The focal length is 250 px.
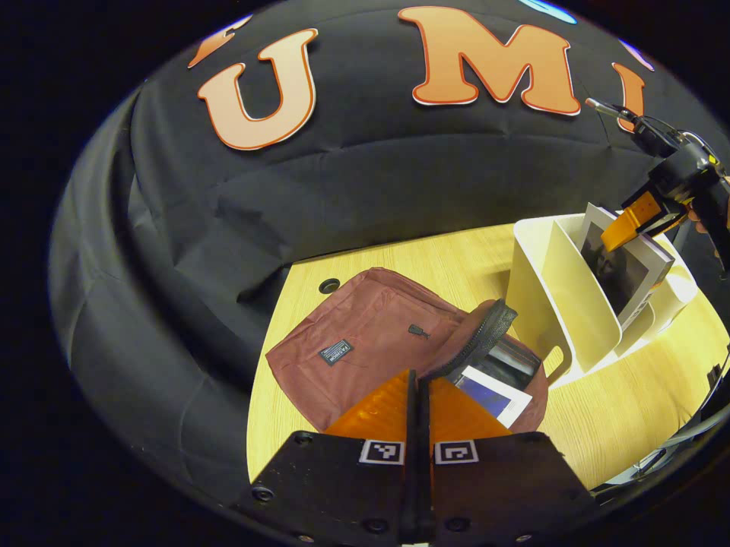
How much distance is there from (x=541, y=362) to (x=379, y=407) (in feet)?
0.912

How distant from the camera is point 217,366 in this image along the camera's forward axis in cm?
54.1

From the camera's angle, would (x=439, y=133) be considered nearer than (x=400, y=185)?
Yes

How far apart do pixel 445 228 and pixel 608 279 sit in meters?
0.428

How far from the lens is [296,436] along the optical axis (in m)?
0.069

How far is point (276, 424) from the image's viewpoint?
341 mm

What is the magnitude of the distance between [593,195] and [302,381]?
0.887m

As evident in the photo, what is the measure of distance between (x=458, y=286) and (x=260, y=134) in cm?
56.0

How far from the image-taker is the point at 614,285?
199mm

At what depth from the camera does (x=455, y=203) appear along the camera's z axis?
20.81 inches

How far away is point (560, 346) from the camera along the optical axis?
217mm

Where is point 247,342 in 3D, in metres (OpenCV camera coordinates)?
(-0.340, 0.212, 0.607)

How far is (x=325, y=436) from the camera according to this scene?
70mm

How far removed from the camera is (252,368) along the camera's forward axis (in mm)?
618

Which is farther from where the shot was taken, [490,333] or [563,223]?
[563,223]

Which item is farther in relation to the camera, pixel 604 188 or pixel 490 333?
pixel 604 188

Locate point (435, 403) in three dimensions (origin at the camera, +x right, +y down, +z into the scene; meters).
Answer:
(0.031, 0.071, 0.098)
